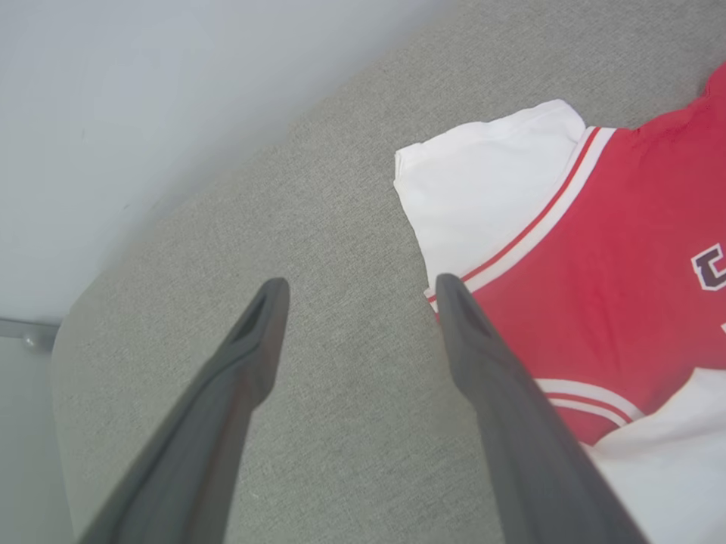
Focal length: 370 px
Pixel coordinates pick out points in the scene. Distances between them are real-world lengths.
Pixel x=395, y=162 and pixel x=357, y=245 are 3.1 inches apart.
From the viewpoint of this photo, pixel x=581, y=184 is 9.8 inches away.
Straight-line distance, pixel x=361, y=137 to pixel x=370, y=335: 7.1 inches.
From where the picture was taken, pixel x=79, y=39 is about 13.9 inches away.
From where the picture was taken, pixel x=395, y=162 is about 12.1 inches away.
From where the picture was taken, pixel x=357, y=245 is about 11.6 inches away.
